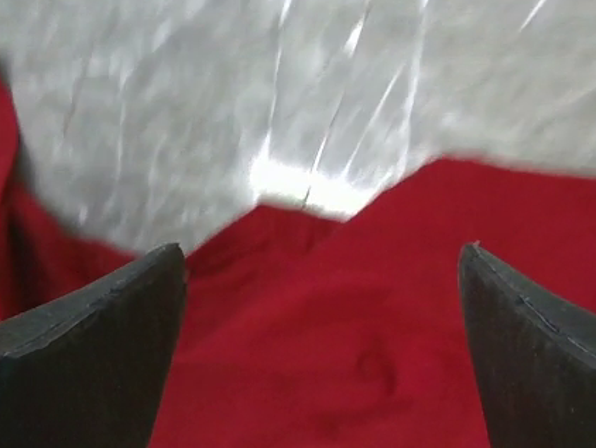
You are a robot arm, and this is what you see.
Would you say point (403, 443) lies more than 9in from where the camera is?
Yes

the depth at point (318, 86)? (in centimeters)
About 37.2cm

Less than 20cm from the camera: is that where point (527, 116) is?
No

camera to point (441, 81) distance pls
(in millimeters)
About 337mm

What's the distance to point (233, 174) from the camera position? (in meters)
About 0.395m

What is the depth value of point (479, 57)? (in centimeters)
About 32.8cm

